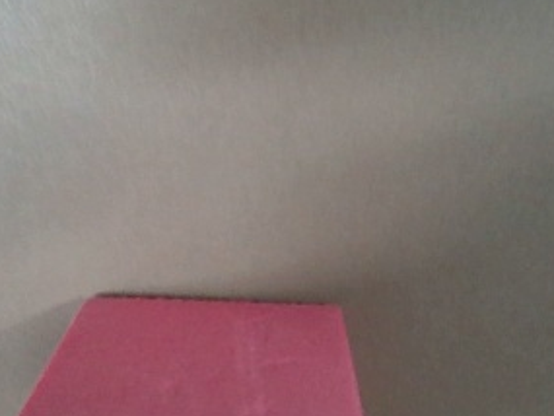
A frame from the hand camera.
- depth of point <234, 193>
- 0.176 meters
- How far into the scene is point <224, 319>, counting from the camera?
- 0.172 meters
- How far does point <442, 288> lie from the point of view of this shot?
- 0.184 meters
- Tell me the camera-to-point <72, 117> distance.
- 0.170 meters
